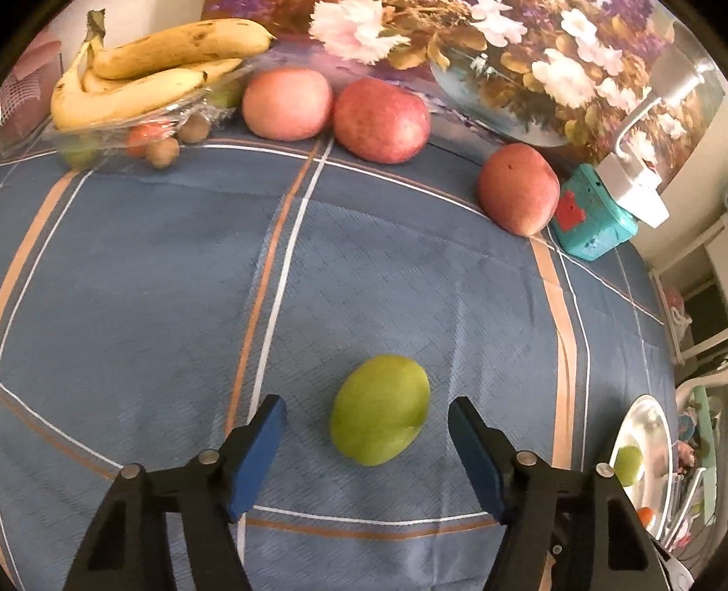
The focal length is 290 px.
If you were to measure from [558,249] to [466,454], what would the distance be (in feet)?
0.85

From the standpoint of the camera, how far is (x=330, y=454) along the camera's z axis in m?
0.12

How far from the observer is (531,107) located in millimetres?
216

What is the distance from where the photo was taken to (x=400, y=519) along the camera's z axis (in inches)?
4.46

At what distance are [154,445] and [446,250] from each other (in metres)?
0.21

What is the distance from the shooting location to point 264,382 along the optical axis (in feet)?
0.42

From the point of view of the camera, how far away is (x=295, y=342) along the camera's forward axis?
0.14 m

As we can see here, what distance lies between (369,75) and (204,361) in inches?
10.59

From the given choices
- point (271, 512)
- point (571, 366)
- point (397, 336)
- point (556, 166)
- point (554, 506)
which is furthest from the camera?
point (556, 166)

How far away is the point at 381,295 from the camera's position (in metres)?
0.17

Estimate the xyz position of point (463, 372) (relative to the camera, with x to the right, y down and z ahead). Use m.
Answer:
(0.058, 0.044, 0.158)

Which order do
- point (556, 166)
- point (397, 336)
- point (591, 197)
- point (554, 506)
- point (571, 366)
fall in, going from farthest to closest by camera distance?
point (556, 166)
point (591, 197)
point (571, 366)
point (397, 336)
point (554, 506)

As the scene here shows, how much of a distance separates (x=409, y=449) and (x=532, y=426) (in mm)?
93

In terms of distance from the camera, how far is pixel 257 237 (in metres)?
0.16

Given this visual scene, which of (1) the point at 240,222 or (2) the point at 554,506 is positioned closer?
(2) the point at 554,506

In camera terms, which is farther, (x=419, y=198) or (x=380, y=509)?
(x=419, y=198)

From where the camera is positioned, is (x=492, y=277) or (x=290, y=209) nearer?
(x=290, y=209)

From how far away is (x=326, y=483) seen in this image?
0.11 m

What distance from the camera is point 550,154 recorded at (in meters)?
0.25

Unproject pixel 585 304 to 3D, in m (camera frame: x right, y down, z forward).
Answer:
(0.220, 0.003, 0.230)

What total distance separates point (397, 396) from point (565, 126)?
1.067 ft

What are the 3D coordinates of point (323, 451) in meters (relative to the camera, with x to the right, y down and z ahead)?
(-0.019, 0.072, 0.121)

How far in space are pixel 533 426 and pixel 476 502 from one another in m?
0.07
